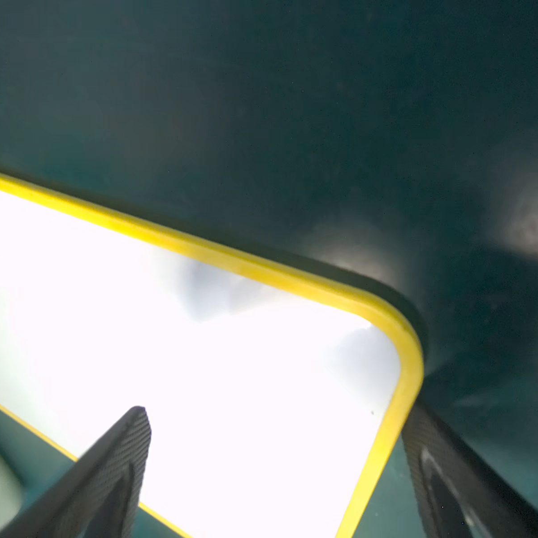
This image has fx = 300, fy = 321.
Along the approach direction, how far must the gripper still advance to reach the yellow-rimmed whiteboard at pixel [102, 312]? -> 1.9 in
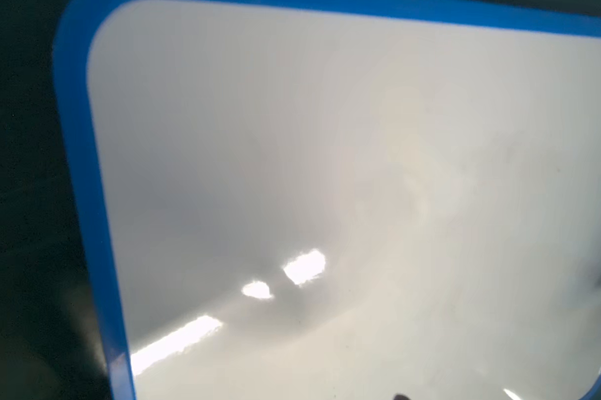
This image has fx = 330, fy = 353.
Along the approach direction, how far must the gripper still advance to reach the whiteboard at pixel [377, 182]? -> 1.1 in
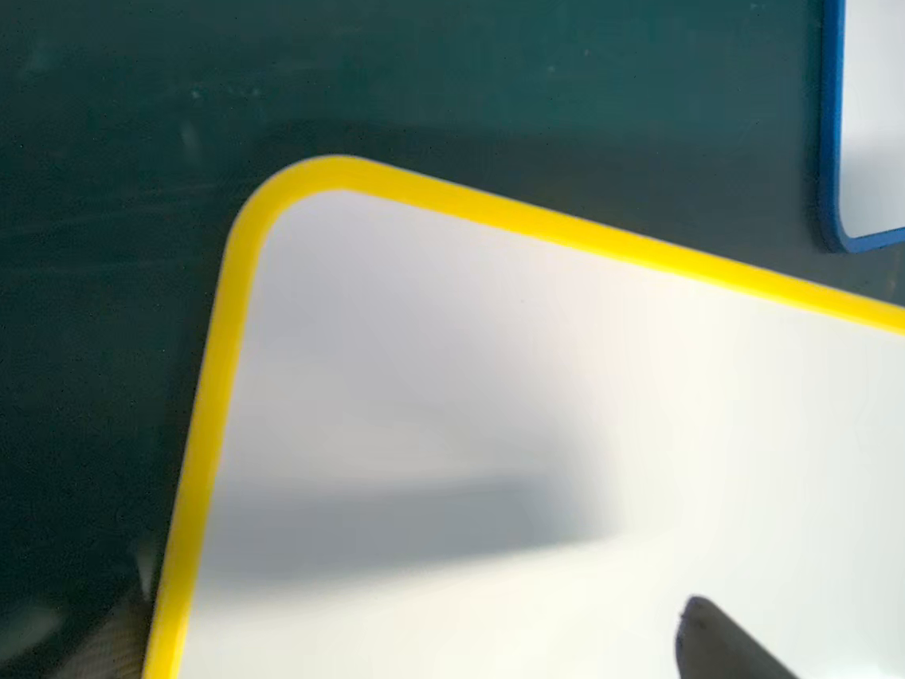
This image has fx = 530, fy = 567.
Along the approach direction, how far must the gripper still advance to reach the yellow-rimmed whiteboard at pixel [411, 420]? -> 1.2 in
